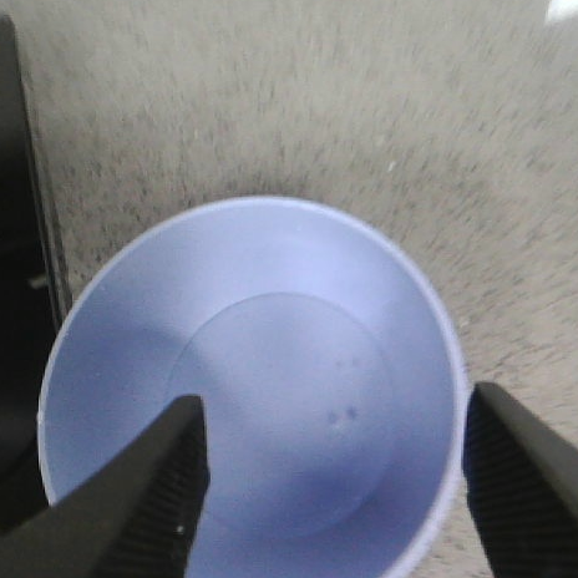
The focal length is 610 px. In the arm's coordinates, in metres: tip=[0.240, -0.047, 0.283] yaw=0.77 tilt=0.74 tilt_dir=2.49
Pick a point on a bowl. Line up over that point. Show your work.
Bowl: pixel (258, 329)
Spot straight below the gripper: (388, 468)
Offset right in the picture ≈ -0.055 m
Offset up in the picture ≈ 0.064 m
Picture right, in the arm's axes = (cos(yaw), sin(yaw)) = (cos(0.77), sin(0.77)) = (0.718, 0.696)
Picture up, in the arm's axes = (-sin(yaw), cos(yaw)) = (-0.696, 0.718)
Move = offset right × picture right + offset up × picture up = -0.055 × (0.718, 0.696) + 0.064 × (-0.696, 0.718) = (-0.084, 0.008) m
Target = tip + move = (0.240, -0.047) + (-0.084, 0.008) = (0.156, -0.039) m
Distance to move = √((-0.084)² + 0.008²) = 0.084 m
Already lined up (within 0.02 m)? 0.084 ≥ 0.02, so no
